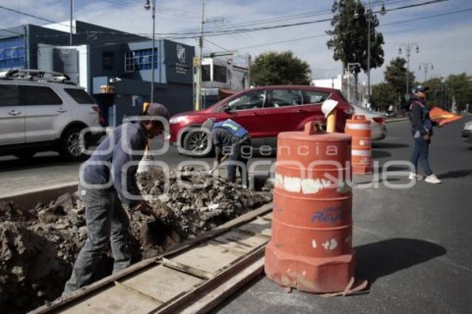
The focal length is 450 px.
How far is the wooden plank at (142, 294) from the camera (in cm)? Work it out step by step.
Endpoints: (114, 282), (162, 304)
Real size: about 41.5 cm
Size in pixels = sqrt((162 - 114)^2 + (304 - 282)^2) = 53 px
Depth = focal length * real size / size in pixels = 450 * 41.5 / 53 = 352.4 cm
